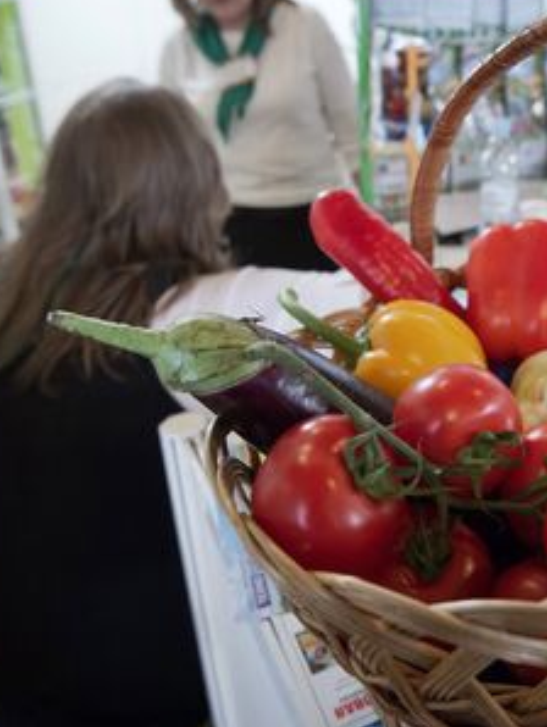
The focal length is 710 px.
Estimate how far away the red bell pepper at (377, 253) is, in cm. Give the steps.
Edge pixels: (325, 191), (463, 318)
Real size ≈ 17.5 cm
Size in pixels = √((463 - 325)² + (318 - 191)²) = 188 px
Distance = focal length × real size / size in pixels = 710 × 17.5 / 188 = 66.1 cm
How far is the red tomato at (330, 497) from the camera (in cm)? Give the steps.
Edge pixels: (332, 414), (333, 573)
Real size ≈ 8.8 cm
Size in pixels = √((333 - 332)² + (573 - 414)²) = 159 px
Distance = focal length × real size / size in pixels = 710 × 8.8 / 159 = 39.3 cm
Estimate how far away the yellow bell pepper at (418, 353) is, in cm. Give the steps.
Edge pixels: (356, 363), (487, 363)
Real size ≈ 10.0 cm
Size in pixels = 487 - 356 = 131 px
Distance = focal length × real size / size in pixels = 710 × 10.0 / 131 = 54.2 cm
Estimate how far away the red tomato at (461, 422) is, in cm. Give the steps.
Edge pixels: (415, 381), (511, 470)
Real size ≈ 7.9 cm
Size in pixels = √((511 - 415)² + (470 - 381)²) = 131 px
Distance = focal length × real size / size in pixels = 710 × 7.9 / 131 = 42.8 cm
